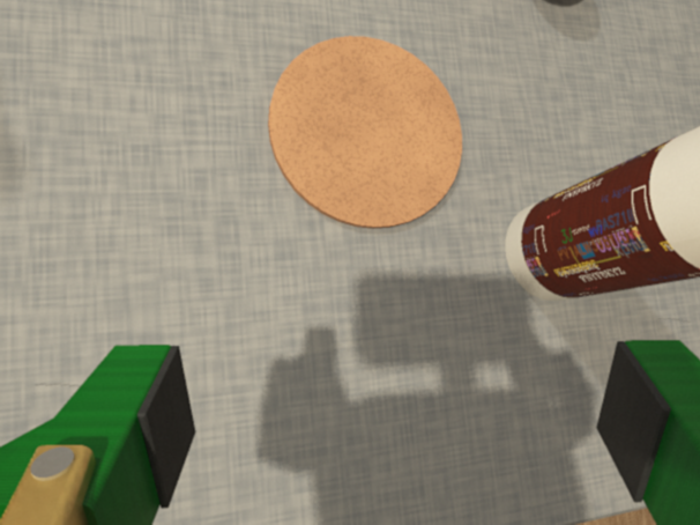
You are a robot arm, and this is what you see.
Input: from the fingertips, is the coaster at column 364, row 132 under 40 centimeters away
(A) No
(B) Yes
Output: B
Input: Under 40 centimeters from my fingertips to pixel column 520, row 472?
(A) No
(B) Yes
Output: B
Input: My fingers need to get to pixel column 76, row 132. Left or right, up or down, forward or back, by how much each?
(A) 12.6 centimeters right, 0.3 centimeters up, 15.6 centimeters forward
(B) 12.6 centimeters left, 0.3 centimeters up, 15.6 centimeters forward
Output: B
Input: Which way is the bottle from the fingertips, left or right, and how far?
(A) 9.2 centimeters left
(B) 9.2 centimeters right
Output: B
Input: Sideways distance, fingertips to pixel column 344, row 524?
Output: 1.4 centimeters left
